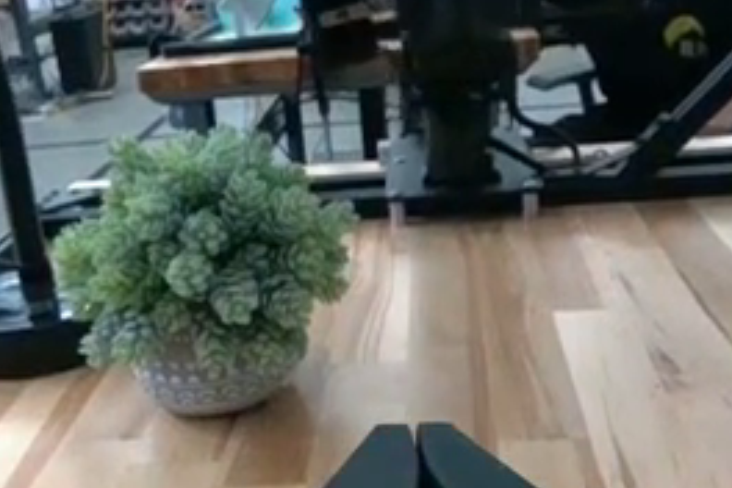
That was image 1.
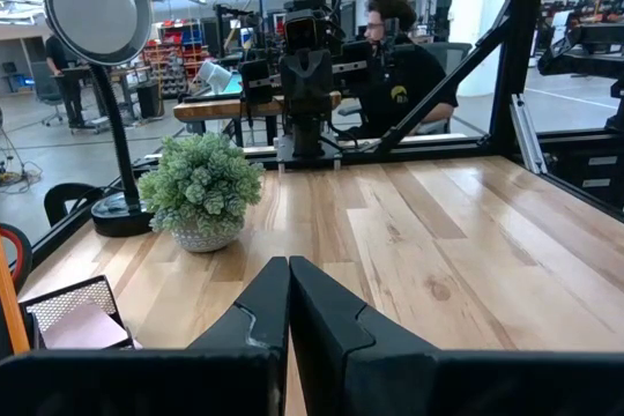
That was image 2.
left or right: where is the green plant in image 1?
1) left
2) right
1)
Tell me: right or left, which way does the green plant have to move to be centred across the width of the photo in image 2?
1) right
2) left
1)
